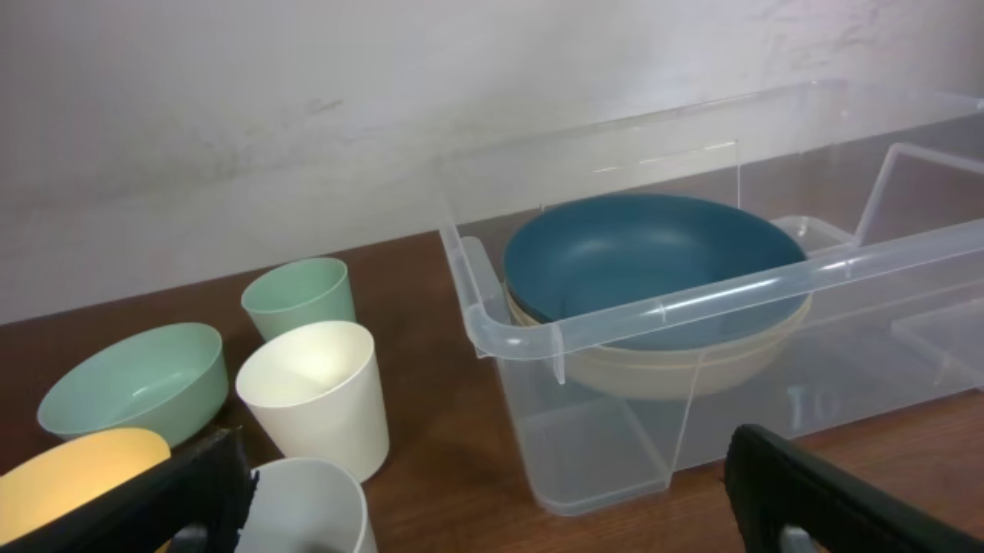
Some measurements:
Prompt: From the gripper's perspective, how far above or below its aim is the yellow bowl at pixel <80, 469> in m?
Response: down by 0.166 m

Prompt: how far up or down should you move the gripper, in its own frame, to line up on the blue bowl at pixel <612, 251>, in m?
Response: down by 0.095 m

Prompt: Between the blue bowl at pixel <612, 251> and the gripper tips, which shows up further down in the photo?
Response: the gripper tips

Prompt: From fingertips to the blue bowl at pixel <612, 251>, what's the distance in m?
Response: 0.350 m

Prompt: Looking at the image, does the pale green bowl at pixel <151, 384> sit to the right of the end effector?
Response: no

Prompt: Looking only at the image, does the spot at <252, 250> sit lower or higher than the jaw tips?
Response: higher

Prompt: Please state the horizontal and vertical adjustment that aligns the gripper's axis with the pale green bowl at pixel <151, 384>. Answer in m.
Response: left by 0.287 m, down by 0.192 m

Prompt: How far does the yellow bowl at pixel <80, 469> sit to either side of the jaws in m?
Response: left by 0.252 m

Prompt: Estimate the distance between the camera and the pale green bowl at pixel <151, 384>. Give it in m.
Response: 0.416 m

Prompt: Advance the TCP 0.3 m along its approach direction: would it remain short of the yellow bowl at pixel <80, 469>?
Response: no

